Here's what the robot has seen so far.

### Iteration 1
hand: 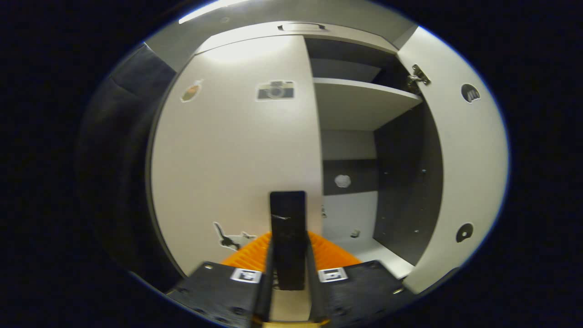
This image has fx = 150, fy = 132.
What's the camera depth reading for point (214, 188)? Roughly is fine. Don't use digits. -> Fifteen centimetres.

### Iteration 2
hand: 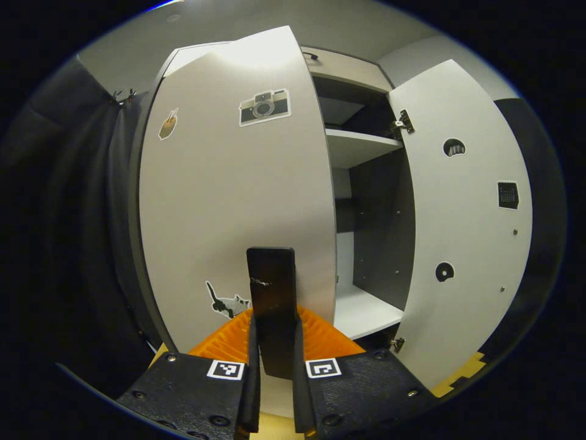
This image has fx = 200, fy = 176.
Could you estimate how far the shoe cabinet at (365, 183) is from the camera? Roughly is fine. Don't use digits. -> Thirteen centimetres.
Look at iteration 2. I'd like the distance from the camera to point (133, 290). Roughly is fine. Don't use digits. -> Thirteen centimetres.
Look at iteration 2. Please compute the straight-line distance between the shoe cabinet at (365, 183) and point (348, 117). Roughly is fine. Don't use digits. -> Six centimetres.
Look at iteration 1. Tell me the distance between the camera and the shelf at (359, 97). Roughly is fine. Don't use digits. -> Twenty-five centimetres.
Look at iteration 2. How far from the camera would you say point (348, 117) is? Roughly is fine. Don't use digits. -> Thirteen centimetres.
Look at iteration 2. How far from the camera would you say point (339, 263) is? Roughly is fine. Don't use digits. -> Sixteen centimetres.
